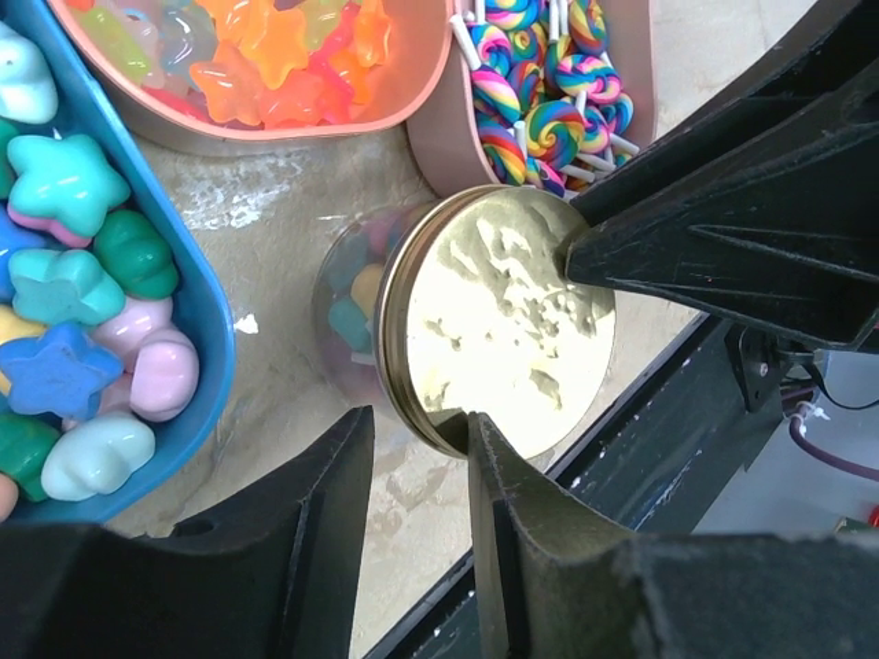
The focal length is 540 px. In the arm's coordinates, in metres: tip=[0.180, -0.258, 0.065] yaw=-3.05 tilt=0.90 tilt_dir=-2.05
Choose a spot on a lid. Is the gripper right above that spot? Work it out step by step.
Lid: at (486, 332)
Where the gripper would land: (418, 422)
Offset right in the picture ≈ 0.019 m
Offset up in the picture ≈ 0.024 m
Picture right, in the arm's axes = (cos(yaw), sin(yaw)) = (cos(-3.05), sin(-3.05)) = (-0.996, -0.091)
Picture up, in the arm's axes = (-sin(yaw), cos(yaw)) = (0.091, -0.996)
Move = offset right · picture right + offset up · picture up = 0.019 · (-0.996, -0.091) + 0.024 · (0.091, -0.996) = (-0.017, -0.026) m
Goal = tip + move = (0.180, -0.258) + (-0.017, -0.026) = (0.163, -0.284) m
Length of the move = √((-0.017)² + (-0.026)²) = 0.031 m
Lined up (within 0.02 m)? 0.031 ≥ 0.02, so no
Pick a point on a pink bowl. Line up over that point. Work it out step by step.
Pink bowl: at (447, 150)
Where the gripper would land: (418, 422)
Offset right in the picture ≈ 0.030 m
Offset up in the picture ≈ 0.082 m
Picture right, in the arm's axes = (cos(yaw), sin(yaw)) = (cos(-3.05), sin(-3.05)) = (-0.996, -0.091)
Picture up, in the arm's axes = (-sin(yaw), cos(yaw)) = (0.091, -0.996)
Move = offset right · picture right + offset up · picture up = 0.030 · (-0.996, -0.091) + 0.082 · (0.091, -0.996) = (-0.022, -0.084) m
Goal = tip + move = (0.180, -0.258) + (-0.022, -0.084) = (0.158, -0.342) m
Length of the move = √((-0.022)² + (-0.084)²) = 0.087 m
Lined up before moving (within 0.02 m)? 0.087 ≥ 0.02, so no
